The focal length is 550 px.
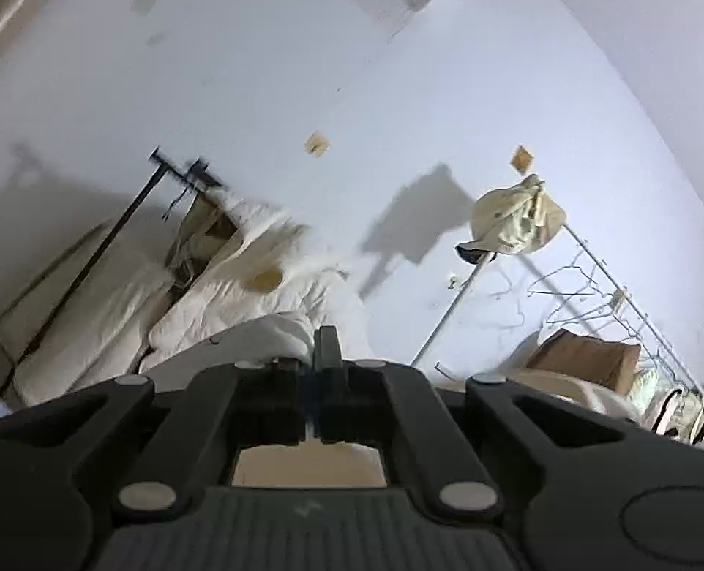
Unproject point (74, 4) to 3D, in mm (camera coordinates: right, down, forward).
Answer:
(-714, -717, 1148)

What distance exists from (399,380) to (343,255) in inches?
56.72

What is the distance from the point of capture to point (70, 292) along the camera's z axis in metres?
1.04

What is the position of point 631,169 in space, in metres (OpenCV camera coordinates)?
(1.095, -0.414, 1.897)

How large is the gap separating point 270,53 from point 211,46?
0.543 feet

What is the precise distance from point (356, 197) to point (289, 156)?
8.89 inches

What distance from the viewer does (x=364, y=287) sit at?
1578mm

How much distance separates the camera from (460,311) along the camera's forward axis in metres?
1.72

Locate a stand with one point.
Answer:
(459, 305)

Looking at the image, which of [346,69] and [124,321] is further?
[346,69]

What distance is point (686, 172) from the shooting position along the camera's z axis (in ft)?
6.56

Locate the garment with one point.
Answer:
(251, 343)

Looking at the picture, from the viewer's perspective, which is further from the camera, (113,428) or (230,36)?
(230,36)

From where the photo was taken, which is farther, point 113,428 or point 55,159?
point 55,159

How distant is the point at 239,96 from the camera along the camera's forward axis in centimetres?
136.8

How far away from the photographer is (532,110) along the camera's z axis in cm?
170.4

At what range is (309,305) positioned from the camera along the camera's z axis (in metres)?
1.15

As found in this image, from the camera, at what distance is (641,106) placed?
1.86 meters

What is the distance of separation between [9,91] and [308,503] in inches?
56.73
